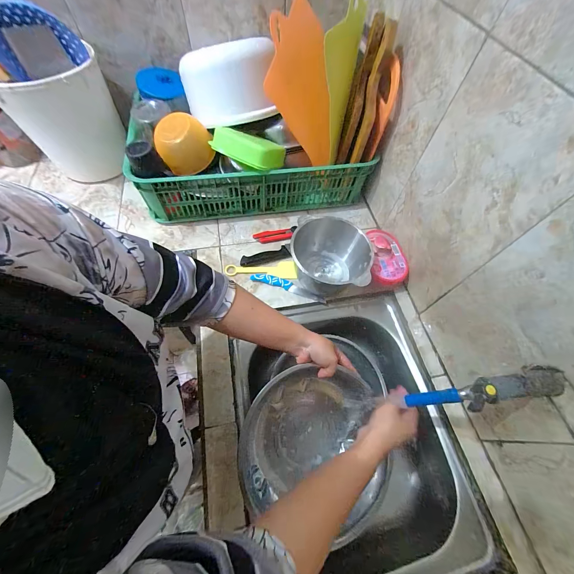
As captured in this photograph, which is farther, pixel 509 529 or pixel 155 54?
pixel 155 54

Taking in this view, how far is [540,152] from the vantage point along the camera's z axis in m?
0.310

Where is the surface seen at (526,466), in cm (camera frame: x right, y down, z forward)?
(36.4, 27.2, 38.7)

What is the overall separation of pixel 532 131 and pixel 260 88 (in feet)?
1.750

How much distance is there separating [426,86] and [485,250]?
32.7 cm

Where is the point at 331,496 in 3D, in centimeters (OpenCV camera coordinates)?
(5.4, 25.4, 30.9)

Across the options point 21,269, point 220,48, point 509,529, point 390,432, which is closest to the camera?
point 21,269

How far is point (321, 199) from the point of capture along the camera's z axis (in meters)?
0.717

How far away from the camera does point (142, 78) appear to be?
0.629m

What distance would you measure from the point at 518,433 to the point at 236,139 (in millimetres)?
737

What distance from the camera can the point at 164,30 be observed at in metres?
0.626

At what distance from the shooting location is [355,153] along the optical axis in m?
0.639

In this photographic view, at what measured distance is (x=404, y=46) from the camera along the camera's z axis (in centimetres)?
51.2

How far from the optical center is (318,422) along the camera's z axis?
494 mm

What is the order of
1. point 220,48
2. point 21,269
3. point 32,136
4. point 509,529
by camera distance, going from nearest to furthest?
1. point 21,269
2. point 509,529
3. point 220,48
4. point 32,136

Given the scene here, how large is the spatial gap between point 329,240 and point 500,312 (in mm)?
361

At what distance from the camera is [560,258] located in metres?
0.307

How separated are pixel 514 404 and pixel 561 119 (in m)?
0.380

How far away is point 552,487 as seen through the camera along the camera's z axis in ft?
1.161

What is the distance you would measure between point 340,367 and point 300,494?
0.648 ft

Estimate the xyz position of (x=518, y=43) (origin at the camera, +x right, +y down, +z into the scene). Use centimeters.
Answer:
(28.6, -30.1, 31.5)

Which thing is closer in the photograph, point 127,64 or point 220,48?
point 220,48

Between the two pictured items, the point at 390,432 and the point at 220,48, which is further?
the point at 220,48
